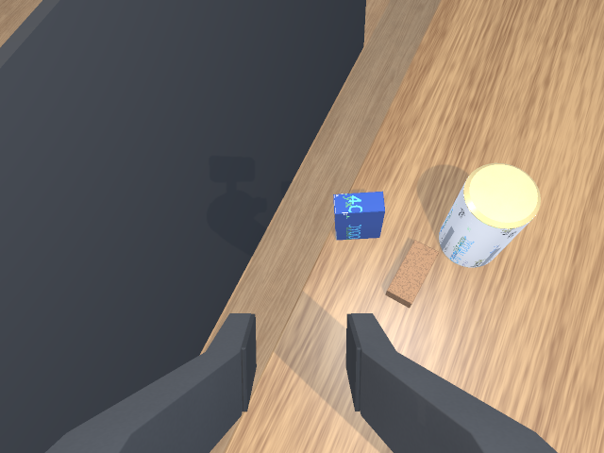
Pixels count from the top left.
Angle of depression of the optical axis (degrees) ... 67
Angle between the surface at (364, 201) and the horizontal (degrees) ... 0
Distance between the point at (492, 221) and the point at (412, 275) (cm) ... 11.5
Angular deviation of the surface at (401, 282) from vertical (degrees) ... 90
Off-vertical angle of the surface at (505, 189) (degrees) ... 90
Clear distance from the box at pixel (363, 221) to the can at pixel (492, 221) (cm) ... 6.7
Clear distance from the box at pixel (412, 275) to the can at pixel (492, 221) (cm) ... 1.0
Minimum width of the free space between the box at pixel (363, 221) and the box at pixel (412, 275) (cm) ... 3.7
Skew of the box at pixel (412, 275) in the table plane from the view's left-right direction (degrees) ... 58
